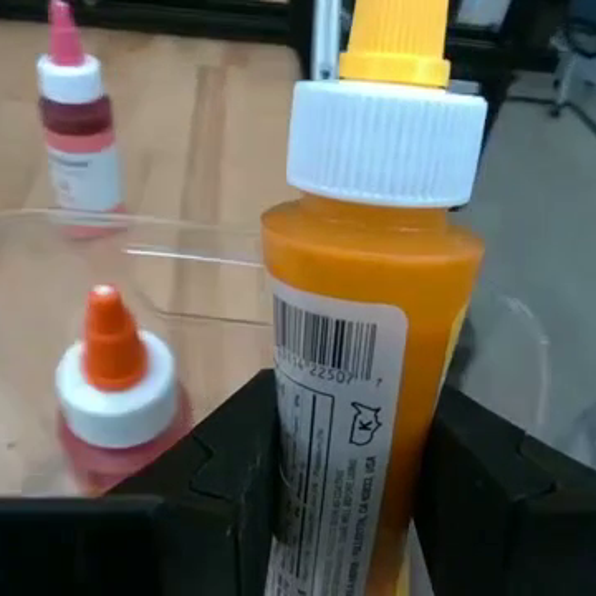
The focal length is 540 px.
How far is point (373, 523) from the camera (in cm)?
8.7
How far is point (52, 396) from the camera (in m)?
0.232
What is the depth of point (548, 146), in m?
2.357
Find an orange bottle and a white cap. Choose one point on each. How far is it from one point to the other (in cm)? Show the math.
Orange bottle: at (373, 264), depth ≈ 7.0 cm
White cap: at (383, 138), depth ≈ 6.9 cm
Gap across the image ≈ 1.6 cm
Depth gap = 7.0 - 6.9 = 0.1 cm
Total distance = √(gap across the image² + depth gap²) = √(1.6² + 0.1²) = 1.6 cm
